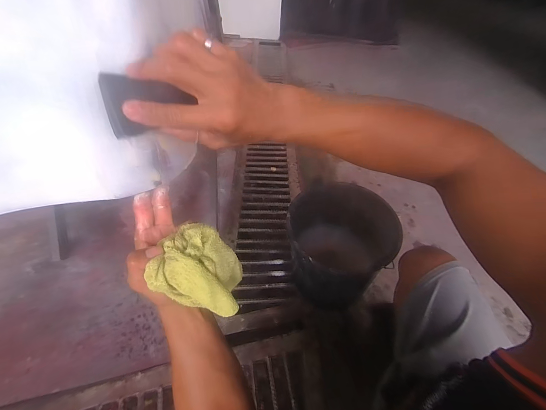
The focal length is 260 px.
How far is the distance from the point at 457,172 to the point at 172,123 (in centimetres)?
27.6

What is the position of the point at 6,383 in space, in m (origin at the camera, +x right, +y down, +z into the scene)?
(-0.713, 0.477, 0.700)

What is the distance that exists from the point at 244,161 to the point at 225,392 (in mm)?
1118

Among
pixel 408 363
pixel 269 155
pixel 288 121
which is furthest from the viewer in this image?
pixel 269 155

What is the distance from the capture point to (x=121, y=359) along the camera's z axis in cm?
74.0

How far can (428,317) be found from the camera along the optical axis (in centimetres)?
49.6

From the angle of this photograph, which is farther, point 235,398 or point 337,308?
point 337,308

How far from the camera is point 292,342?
0.798m

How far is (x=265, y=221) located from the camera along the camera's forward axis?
109.3 centimetres

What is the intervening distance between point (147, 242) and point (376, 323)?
0.794m

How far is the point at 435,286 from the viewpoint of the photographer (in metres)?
0.498

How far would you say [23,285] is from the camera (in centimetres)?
86.1

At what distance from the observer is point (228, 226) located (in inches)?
40.95

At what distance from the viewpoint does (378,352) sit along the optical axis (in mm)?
813

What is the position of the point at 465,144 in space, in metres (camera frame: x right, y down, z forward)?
(0.191, -0.059, 0.259)

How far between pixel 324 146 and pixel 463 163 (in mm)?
138

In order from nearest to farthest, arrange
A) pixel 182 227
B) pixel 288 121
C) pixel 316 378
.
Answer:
pixel 288 121, pixel 182 227, pixel 316 378

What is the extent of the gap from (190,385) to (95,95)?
344 mm

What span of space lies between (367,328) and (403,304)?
364 millimetres

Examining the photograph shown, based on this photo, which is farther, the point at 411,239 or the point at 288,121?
the point at 411,239

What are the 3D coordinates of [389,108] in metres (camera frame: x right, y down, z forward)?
(0.124, -0.103, 0.278)

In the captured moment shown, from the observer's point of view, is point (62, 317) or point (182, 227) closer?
point (182, 227)

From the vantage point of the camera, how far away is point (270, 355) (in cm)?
77.1
